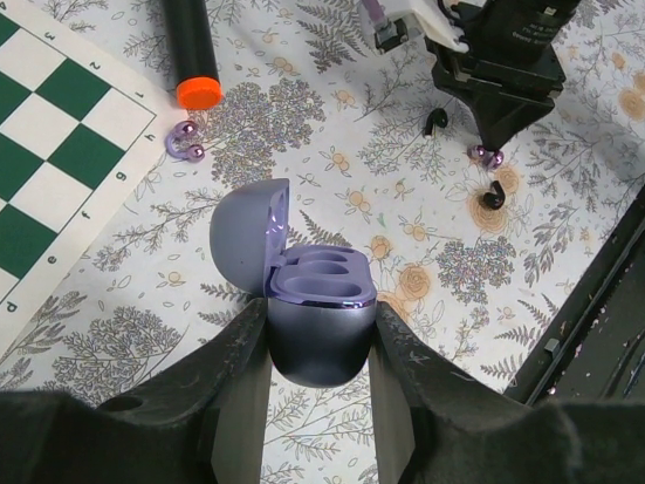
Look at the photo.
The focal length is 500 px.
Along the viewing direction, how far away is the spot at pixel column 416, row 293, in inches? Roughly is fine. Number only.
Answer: 16
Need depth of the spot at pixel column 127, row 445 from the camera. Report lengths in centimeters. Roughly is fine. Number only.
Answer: 5
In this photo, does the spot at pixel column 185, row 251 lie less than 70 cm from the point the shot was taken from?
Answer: yes
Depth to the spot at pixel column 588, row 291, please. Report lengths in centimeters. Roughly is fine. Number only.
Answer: 47
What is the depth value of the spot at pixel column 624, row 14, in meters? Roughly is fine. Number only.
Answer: 0.61
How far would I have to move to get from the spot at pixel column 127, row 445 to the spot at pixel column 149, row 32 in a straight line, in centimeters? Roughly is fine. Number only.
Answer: 41
